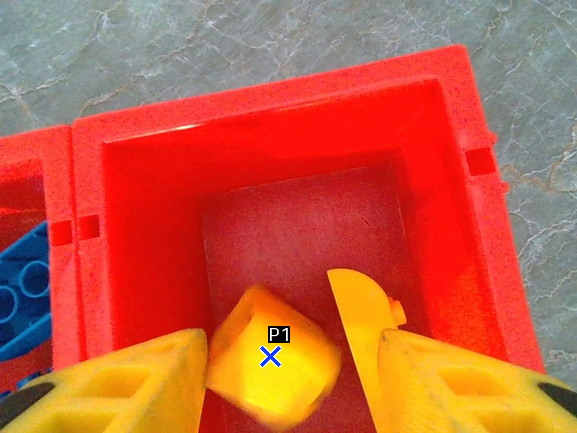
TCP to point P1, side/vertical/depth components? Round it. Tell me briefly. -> 1 cm to the left, 2 cm down and 1 cm forward, gripper frame.
